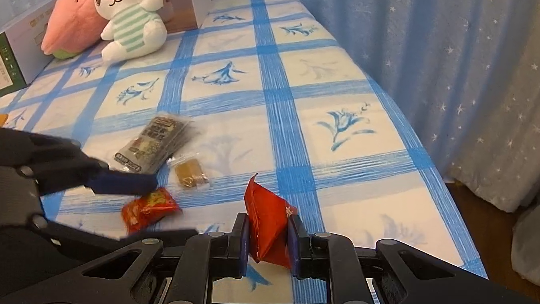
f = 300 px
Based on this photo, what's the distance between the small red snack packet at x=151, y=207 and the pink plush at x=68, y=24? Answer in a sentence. The distance is about 45.1 cm.
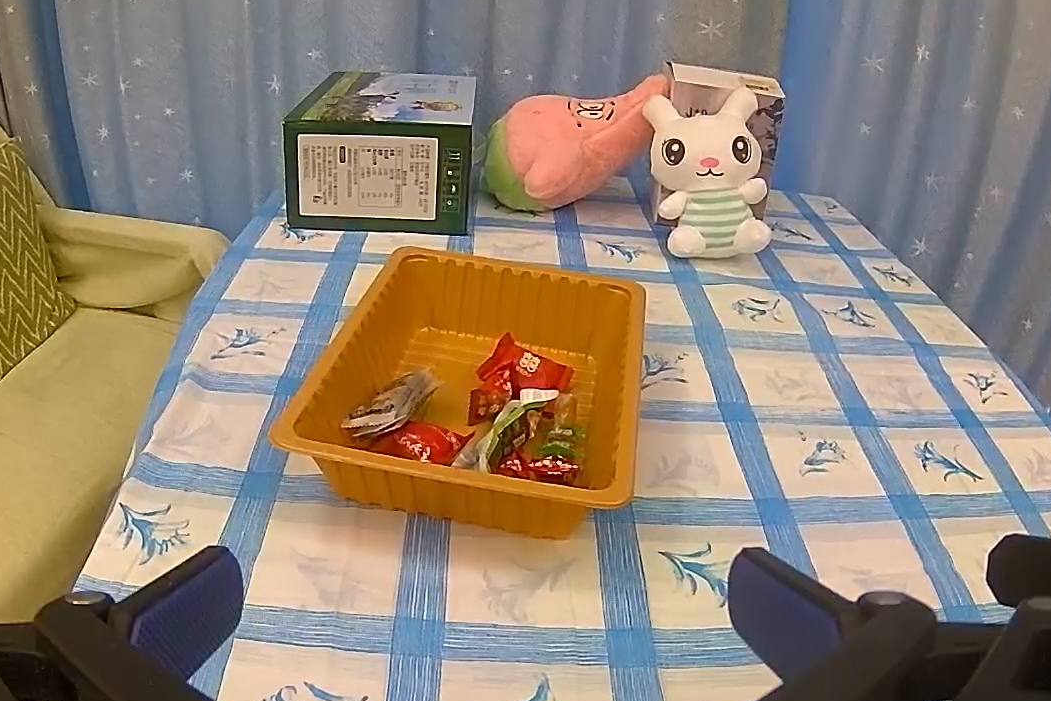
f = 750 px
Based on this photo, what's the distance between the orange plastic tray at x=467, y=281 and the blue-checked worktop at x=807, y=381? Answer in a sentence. The distance is about 31.5 cm.
